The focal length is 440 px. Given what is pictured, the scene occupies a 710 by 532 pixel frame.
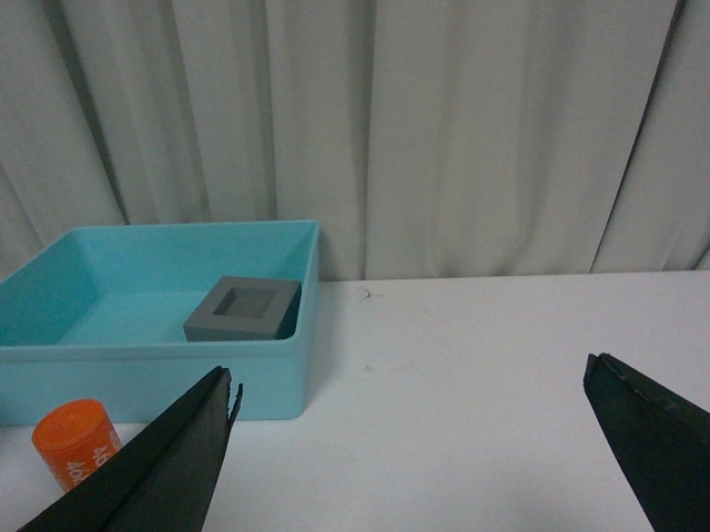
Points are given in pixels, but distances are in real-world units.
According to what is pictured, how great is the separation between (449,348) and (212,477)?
1.428 ft

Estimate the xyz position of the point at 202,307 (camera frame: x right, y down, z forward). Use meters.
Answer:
(-0.151, 0.036, 0.435)

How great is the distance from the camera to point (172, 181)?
1.770 ft

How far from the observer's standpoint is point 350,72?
1.559 feet

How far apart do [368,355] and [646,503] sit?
0.416m

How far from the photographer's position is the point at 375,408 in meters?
0.430

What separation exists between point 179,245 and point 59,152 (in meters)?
0.170

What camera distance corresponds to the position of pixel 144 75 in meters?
0.465

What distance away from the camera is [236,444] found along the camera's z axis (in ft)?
1.303

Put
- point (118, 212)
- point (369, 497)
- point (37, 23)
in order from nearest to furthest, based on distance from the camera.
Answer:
1. point (369, 497)
2. point (37, 23)
3. point (118, 212)

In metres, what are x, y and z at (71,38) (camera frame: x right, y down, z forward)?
(-0.308, -0.253, 0.474)

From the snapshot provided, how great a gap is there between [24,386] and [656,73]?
697 millimetres

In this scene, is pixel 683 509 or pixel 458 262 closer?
pixel 683 509

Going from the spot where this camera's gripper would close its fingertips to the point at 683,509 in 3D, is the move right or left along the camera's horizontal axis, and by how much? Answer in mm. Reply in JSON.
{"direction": "right", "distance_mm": 48}

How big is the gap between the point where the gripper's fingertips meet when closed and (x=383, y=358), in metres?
0.396

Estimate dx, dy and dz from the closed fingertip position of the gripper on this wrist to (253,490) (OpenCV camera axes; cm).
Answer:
(-9.1, 15.7, 25.8)

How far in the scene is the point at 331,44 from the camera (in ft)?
1.501

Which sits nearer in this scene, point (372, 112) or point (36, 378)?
point (36, 378)

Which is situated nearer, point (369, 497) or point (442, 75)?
point (369, 497)

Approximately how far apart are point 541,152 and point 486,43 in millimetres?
145

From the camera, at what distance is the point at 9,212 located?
0.568 meters

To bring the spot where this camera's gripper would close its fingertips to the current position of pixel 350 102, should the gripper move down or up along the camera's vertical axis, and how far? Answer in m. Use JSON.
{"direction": "up", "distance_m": 0.211}

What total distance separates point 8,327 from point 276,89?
0.374 metres

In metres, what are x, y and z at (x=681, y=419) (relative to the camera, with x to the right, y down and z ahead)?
(0.056, 0.025, 0.075)

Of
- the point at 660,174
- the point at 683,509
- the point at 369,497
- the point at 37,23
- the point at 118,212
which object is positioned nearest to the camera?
the point at 683,509

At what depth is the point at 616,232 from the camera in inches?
22.98

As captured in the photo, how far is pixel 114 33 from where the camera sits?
435mm
